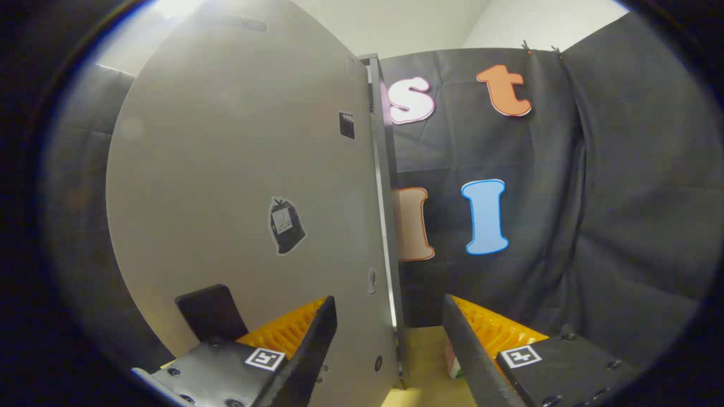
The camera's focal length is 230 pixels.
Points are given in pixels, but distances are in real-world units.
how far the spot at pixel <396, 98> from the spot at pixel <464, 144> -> Approx. 338 mm
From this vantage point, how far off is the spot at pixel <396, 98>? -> Approx. 816 mm
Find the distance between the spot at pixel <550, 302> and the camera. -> Approx. 607 mm
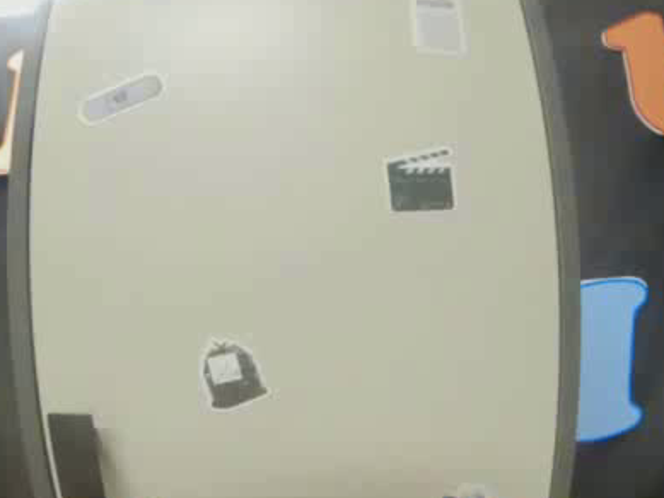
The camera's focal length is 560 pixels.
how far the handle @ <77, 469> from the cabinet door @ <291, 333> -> Approx. 162 mm
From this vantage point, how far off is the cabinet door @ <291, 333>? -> Approx. 322 mm
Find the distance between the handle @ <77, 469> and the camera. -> Approx. 282 mm
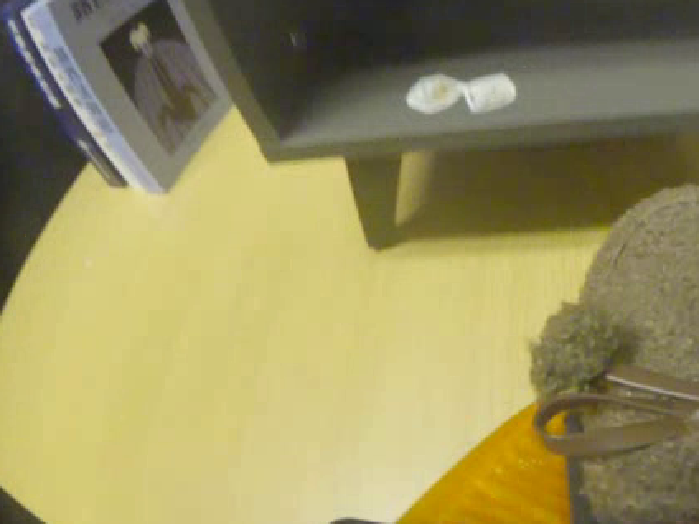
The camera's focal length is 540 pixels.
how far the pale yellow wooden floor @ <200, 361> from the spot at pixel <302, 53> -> Approx. 251 mm
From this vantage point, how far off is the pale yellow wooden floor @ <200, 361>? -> Approx. 392 mm
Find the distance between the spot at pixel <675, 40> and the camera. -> Approx. 244 mm
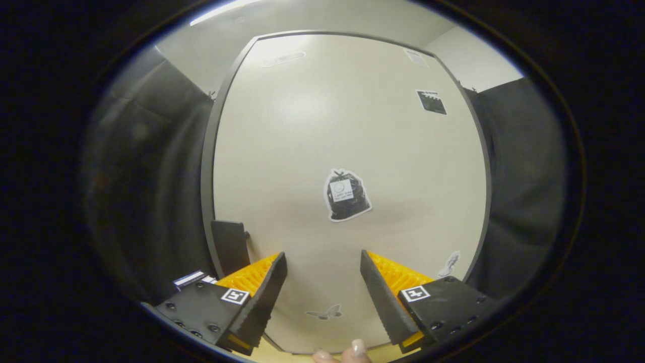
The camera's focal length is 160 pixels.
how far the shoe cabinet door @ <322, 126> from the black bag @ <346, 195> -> Approx. 83 mm
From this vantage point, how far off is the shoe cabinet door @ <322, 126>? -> Approx. 157 mm
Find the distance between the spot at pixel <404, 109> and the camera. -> Approx. 155 mm
